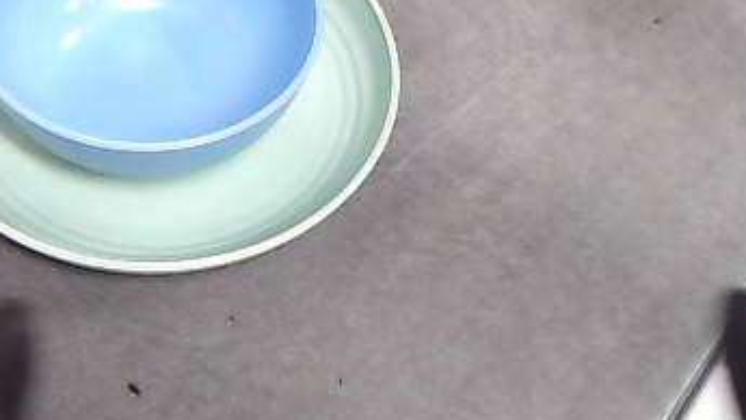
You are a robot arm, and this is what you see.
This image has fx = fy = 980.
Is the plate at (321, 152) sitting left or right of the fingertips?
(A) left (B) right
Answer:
A
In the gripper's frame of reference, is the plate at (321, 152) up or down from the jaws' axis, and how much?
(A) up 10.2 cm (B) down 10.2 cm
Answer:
B
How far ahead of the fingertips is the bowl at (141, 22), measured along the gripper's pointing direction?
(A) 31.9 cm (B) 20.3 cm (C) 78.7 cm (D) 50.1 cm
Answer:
A
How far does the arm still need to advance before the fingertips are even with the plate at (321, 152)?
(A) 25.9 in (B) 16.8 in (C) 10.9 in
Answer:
C
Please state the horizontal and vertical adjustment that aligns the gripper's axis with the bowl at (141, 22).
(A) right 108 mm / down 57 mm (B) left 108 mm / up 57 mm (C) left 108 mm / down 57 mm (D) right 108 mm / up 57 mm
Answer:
C
